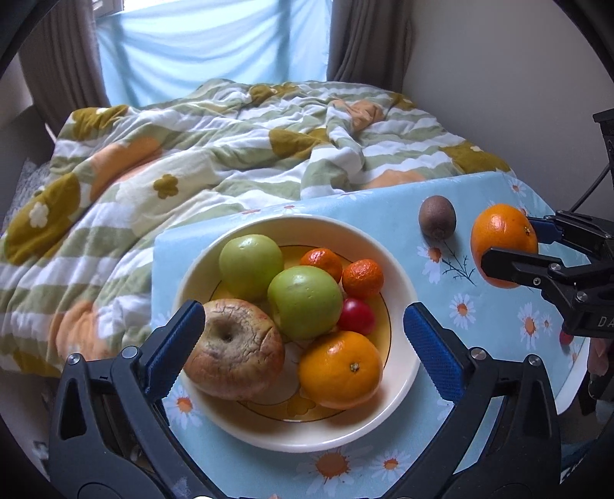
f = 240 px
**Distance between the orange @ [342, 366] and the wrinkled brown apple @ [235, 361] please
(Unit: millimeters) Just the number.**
64

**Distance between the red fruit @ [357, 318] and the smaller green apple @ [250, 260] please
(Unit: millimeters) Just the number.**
93

